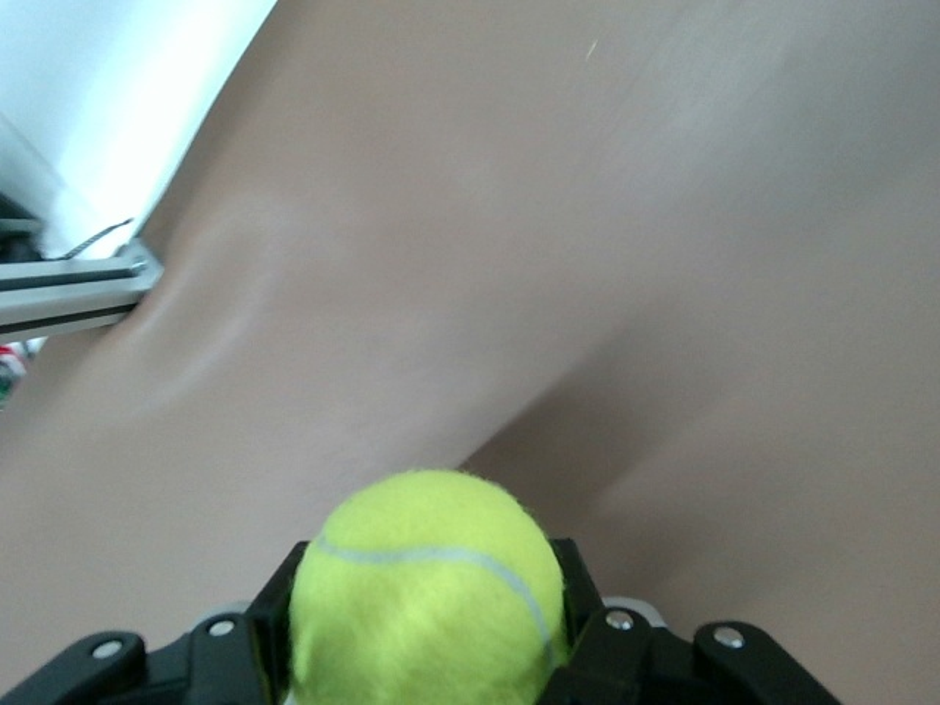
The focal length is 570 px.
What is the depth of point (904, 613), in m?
0.378
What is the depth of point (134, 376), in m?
0.481
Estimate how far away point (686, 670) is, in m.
0.104
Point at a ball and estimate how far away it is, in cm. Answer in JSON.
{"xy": [429, 594], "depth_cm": 10.7}
